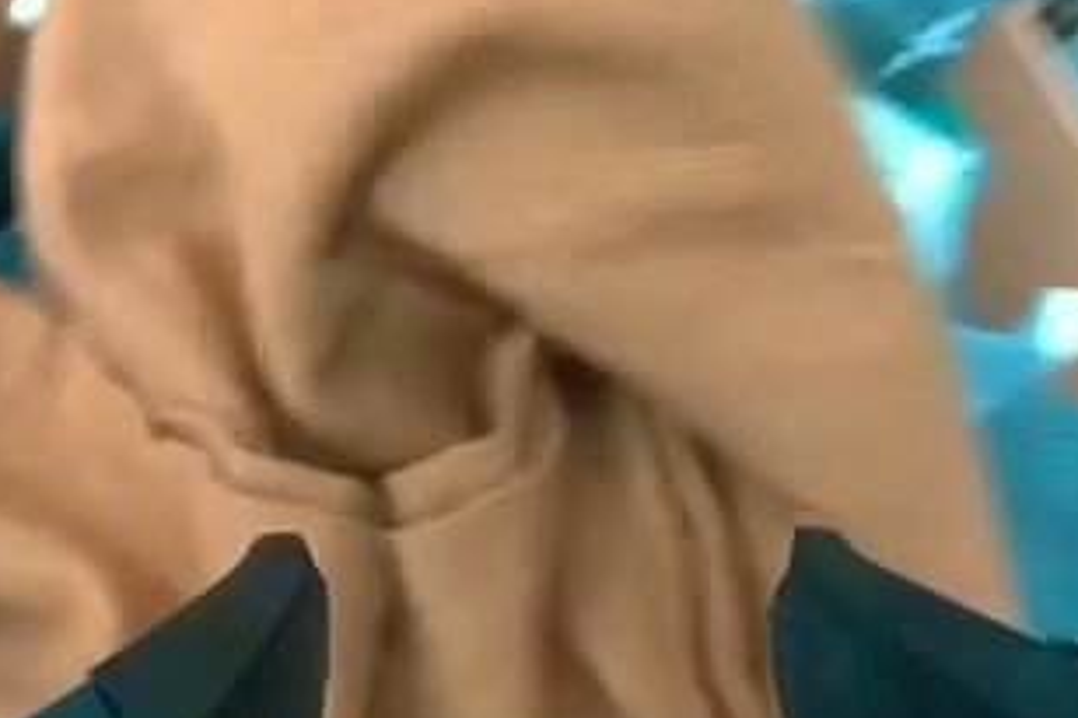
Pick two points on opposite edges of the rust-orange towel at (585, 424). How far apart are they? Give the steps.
True span ≈ 12.9 cm
Edge pixels: (33, 248), (1006, 559)
Span in the image = sqrt((1006 - 33)^2 + (559 - 248)^2) = 1021 px
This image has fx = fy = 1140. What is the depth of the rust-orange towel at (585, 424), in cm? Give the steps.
Distance from the camera = focal length * true span / span in the image = 1140 * 12.9 / 1021 = 14.4 cm
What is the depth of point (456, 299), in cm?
14.4
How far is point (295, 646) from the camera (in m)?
0.087
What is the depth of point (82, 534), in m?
0.153
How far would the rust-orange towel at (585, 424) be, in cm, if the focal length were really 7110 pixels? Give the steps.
Distance from the camera = focal length * true span / span in the image = 7110 * 12.9 / 1021 = 89.8 cm
